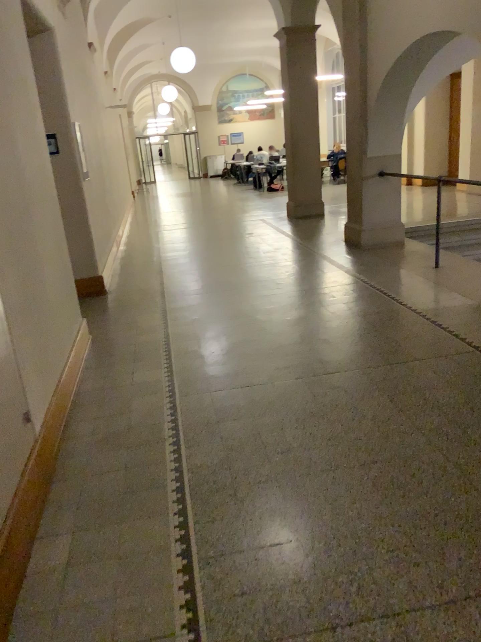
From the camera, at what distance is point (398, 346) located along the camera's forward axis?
377 cm

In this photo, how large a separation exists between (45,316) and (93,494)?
1080 mm

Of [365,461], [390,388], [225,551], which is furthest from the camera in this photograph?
[390,388]

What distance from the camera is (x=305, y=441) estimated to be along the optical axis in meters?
2.71

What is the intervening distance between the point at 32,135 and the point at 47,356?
1.22 meters

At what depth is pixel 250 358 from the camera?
3801 millimetres

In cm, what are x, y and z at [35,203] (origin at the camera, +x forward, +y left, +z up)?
(295, 114, 62)

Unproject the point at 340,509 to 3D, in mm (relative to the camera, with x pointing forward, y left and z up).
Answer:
(2197, -419, -807)

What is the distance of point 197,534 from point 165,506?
0.82 ft

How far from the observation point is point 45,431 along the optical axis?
2.75 metres

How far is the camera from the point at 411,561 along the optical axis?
6.24 ft

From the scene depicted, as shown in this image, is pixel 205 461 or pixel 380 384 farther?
pixel 380 384

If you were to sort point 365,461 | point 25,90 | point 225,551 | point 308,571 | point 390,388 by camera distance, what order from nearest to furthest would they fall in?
point 308,571
point 225,551
point 365,461
point 25,90
point 390,388

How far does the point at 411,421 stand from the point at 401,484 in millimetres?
552

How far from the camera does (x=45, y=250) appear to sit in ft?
10.6

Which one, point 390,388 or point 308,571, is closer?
point 308,571

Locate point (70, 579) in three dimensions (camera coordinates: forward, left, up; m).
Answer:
(1.96, 0.63, -0.98)

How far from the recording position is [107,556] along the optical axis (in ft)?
6.74

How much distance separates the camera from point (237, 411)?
3080mm

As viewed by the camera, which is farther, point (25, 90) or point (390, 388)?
point (390, 388)

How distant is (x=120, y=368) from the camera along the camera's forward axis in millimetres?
3840

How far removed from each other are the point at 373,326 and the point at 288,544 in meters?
2.47

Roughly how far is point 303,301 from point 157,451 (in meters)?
2.58
